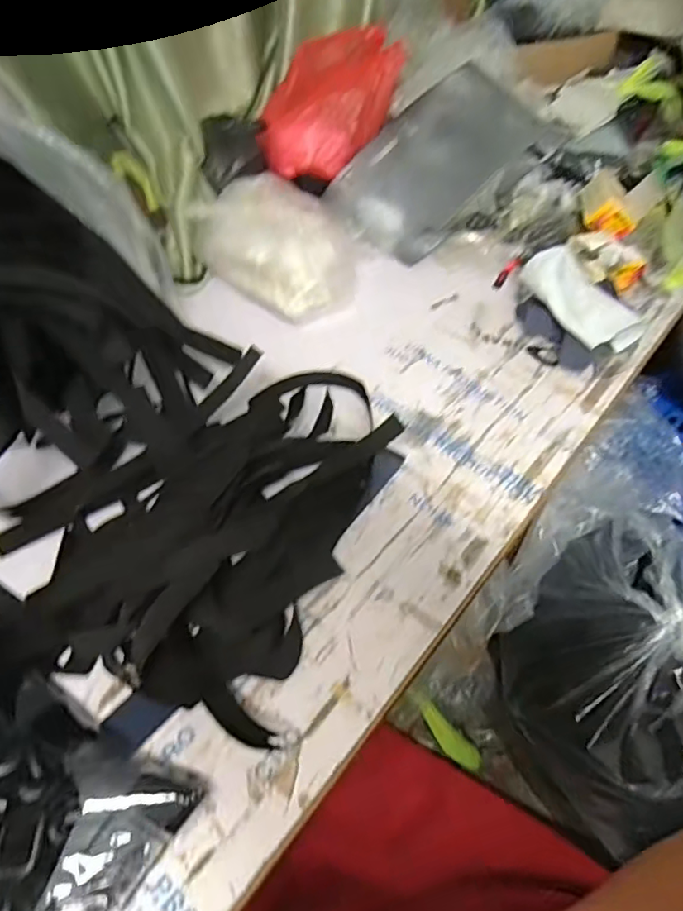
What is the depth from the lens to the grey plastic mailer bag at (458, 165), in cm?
89.1
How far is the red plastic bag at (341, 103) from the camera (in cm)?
90.1
